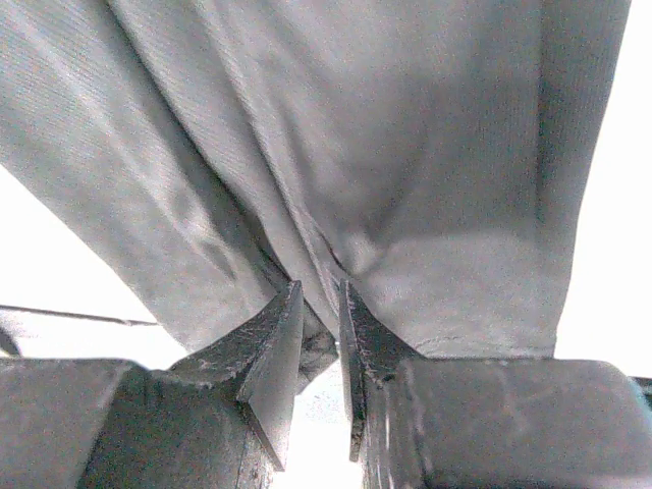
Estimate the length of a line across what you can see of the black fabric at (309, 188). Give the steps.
True span ≈ 21.2 cm
Edges: (29, 188), (583, 188)
Apparent span = 583 − 29 = 554 px
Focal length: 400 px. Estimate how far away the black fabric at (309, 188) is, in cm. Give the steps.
Distance = focal length × true span ÷ apparent span = 400 × 21.2 ÷ 554 = 15.3 cm
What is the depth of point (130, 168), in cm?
15.3
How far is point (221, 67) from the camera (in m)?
0.12
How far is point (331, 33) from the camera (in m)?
0.11
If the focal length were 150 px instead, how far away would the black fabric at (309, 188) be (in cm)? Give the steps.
Distance = focal length × true span ÷ apparent span = 150 × 21.2 ÷ 554 = 5.7 cm
